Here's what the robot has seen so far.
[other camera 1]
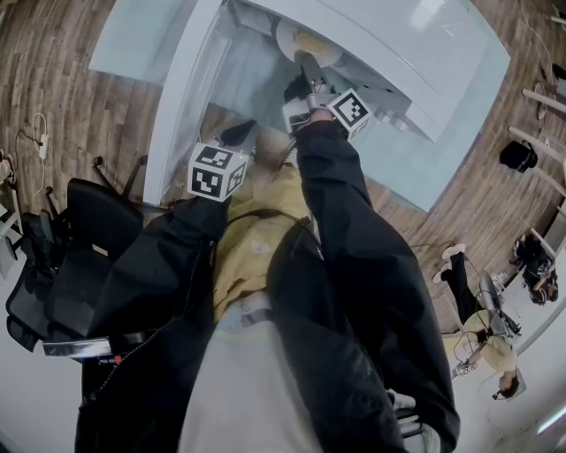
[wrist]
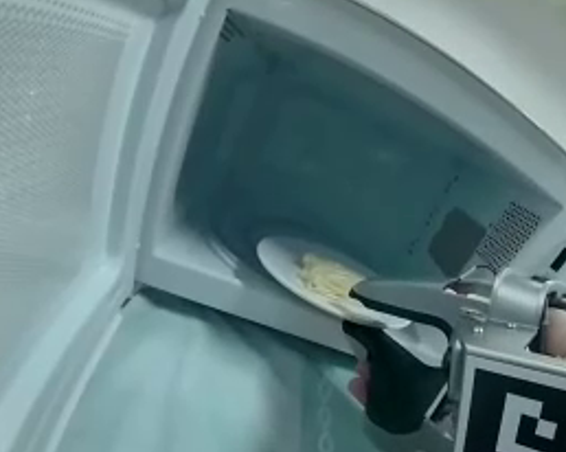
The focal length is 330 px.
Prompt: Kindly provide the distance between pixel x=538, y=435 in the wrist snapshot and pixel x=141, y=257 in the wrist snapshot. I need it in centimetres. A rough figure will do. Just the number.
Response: 27

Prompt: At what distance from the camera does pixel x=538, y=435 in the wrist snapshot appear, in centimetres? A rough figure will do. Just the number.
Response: 8

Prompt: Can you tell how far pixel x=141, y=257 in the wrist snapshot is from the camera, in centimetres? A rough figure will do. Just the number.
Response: 26

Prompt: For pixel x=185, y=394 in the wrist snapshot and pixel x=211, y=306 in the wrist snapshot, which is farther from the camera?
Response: pixel x=211, y=306 in the wrist snapshot

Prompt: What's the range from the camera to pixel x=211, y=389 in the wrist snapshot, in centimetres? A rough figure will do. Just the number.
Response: 21

